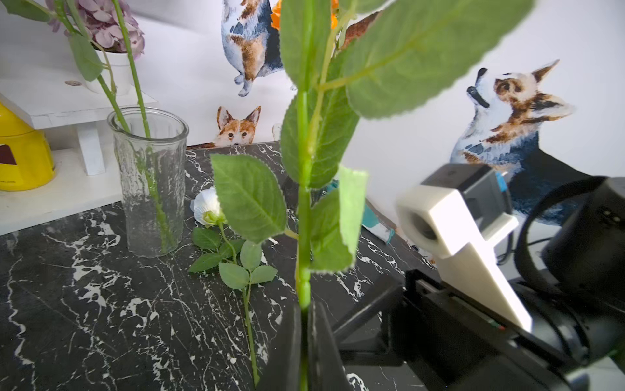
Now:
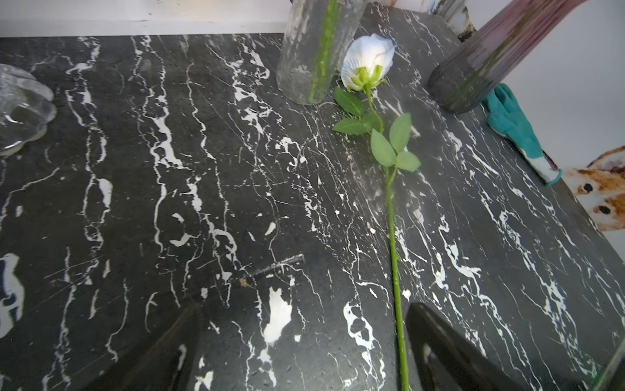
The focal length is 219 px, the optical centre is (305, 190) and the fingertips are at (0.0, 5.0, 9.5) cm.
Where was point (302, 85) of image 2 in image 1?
[154, 239]
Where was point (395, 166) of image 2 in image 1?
[249, 284]
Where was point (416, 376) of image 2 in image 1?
out of view
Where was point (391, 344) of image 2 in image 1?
out of view
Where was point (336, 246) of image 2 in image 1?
out of view
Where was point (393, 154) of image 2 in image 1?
[246, 274]
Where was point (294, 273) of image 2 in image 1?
out of view
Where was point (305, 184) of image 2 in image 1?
[155, 342]
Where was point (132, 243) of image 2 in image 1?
out of view
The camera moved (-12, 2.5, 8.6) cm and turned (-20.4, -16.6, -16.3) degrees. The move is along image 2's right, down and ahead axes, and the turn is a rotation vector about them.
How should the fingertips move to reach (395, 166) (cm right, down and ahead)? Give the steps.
In image 1: (249, 284)
Lens distortion: small
Corrected for the turn = (249, 284) rotated by (20.4, 16.6, 16.3) degrees = (304, 191)
Disparity in x = 304 - 395 = -91 px
Pixels from centre = 304 - 305 = -1 px
Depth = (focal length * move right - pixels from centre * move ahead) / disparity = (219 * (-12) - (-1) * 8.6) / (-91) = (-2628 - (-8.6)) / (-91) = -2619.4 / (-91) = 28.8 cm
Right of the camera = (x - centre x) * depth / focal length = (395 - 305) * 28.8 / 219 = 11.8 cm
Down from the camera = (y - centre y) * depth / focal length = (166 - 190) * 28.8 / 219 = -3.2 cm
From the fingertips = (right, down, depth) - fingertips = (11.8, -3.2, 28.8) - (0.0, 5.0, 9.5) = (11.8, -8.2, 19.3) cm
Between the fingers? no
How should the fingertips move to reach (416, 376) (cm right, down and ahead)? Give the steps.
In image 1: out of view, so can't triangulate
Depth ≈ 21.4 cm
Right of the camera ≈ 10.9 cm
Down from the camera ≈ 17.0 cm
From the fingertips = (right, down, depth) - fingertips = (10.9, 17.0, 21.4) - (0.0, 5.0, 9.5) = (10.9, 12.0, 11.9) cm
Between the fingers? no
